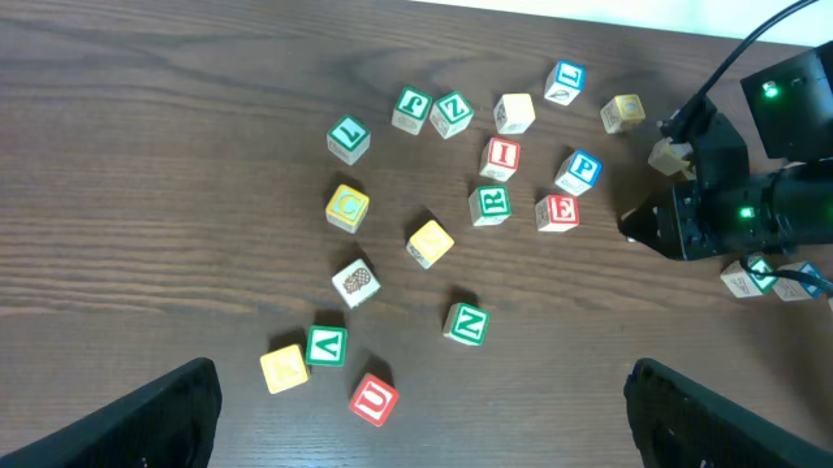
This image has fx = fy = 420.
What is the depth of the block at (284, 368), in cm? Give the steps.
True size ≈ 3.0 cm
Edge pixels: (265, 375), (303, 362)
Size in pixels = √((303 − 265)² + (375 − 362)²) = 40 px
Depth = focal length × true size ÷ size in pixels = 420 × 3.0 ÷ 40 = 31.5 cm
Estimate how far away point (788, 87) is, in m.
0.26
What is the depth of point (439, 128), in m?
0.44
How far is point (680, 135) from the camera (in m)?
0.36
